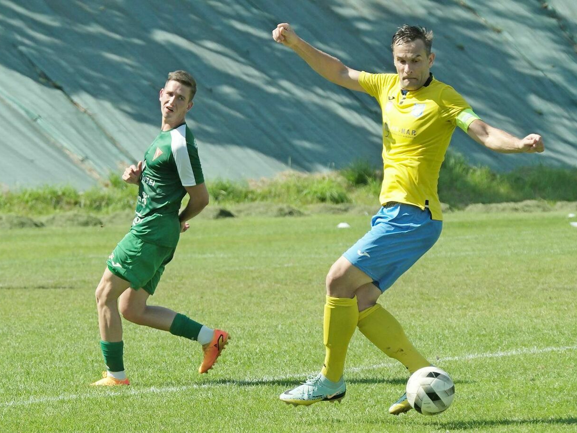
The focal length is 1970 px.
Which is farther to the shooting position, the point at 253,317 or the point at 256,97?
the point at 256,97

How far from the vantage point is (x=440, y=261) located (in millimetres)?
29543

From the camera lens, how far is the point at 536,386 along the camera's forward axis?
502 inches

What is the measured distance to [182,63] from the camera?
64.1m

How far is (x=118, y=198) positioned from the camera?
51.2 m

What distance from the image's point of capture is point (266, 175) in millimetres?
58845

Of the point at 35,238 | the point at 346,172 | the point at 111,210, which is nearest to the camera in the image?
the point at 35,238

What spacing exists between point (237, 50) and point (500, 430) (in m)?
56.9

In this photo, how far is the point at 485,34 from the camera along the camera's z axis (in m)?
78.6

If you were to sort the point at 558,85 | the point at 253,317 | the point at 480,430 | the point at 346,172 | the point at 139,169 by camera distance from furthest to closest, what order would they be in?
the point at 558,85 → the point at 346,172 → the point at 253,317 → the point at 139,169 → the point at 480,430

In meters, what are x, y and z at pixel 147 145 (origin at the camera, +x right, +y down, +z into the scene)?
(-4.12, -2.07, 57.57)

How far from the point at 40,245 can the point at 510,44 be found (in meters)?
45.1

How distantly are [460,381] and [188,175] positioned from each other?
231 centimetres

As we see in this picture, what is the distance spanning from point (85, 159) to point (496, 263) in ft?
93.6

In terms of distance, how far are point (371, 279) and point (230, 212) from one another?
36485 mm

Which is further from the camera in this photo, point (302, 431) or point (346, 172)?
point (346, 172)

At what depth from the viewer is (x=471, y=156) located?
66.7m

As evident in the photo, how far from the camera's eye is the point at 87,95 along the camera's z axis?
194 ft

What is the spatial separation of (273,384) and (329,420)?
81.1 inches

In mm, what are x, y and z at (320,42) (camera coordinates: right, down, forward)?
(1164, -6306, 71186)

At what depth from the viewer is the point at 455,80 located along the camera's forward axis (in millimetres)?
72928

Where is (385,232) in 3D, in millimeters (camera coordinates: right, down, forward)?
(566, 92, 11429)

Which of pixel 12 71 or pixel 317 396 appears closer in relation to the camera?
pixel 317 396
